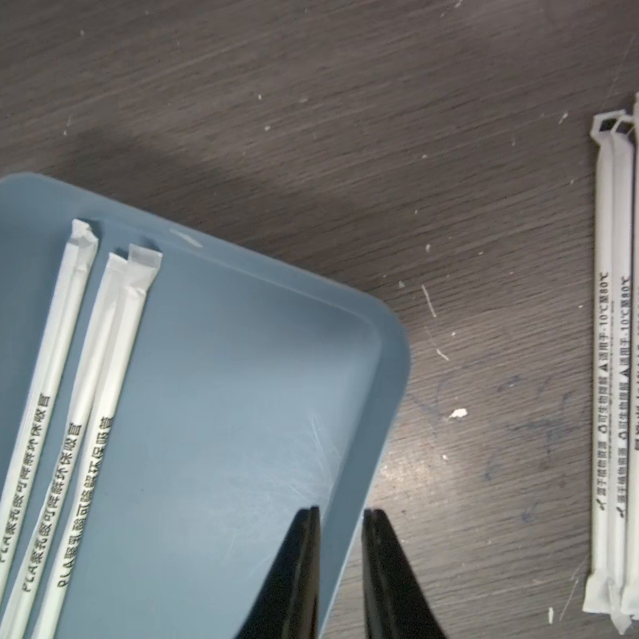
left/right distance from the fingertips to the storage box near (214, 388)
Options: right 2.8 inches | left 2.8 inches
left 2.8 inches
How far ahead along the tool axis is the storage box near (214, 388) from the TCP?
Options: 6.5 inches | 3.3 inches
3.3 inches
